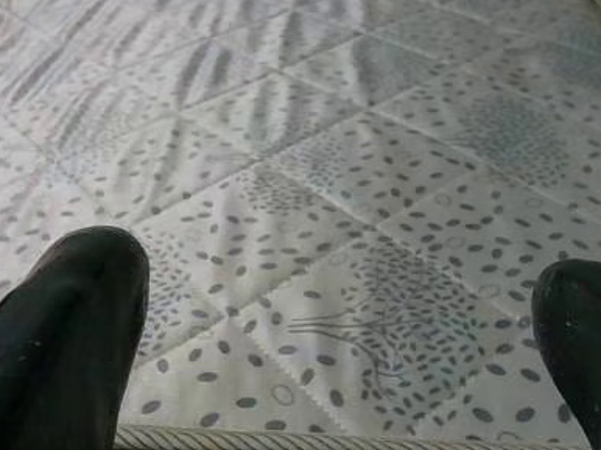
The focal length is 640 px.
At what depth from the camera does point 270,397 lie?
0.888 feet

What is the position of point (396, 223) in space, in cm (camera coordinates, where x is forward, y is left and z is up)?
(35.5, -5.4, 0.1)

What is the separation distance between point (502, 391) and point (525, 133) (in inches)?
8.42

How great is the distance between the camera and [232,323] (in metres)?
0.305

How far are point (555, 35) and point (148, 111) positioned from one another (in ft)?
1.127

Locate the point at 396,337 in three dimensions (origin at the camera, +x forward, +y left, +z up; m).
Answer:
(0.290, -0.044, -0.052)

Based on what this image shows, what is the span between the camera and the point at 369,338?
291mm

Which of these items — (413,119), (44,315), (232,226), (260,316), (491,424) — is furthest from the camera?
(413,119)

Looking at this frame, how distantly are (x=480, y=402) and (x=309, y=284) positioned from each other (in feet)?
0.337

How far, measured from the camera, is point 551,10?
1.886ft

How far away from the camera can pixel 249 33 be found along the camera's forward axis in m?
0.575

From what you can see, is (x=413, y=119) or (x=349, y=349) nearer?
(x=349, y=349)

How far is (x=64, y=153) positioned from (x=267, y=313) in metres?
0.219

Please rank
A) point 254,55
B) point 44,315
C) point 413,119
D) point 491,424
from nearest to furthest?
point 44,315, point 491,424, point 413,119, point 254,55

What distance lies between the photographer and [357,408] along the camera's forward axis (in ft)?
0.864

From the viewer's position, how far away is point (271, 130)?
0.441 metres

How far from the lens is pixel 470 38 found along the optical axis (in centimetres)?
53.8

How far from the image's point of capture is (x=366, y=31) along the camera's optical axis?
56.0cm

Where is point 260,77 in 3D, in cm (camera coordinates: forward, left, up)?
(50.6, 3.2, 11.8)

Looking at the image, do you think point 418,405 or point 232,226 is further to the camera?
point 232,226

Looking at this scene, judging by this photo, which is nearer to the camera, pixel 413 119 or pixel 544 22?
pixel 413 119

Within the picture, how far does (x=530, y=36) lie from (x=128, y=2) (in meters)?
0.404

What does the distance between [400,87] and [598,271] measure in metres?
0.406
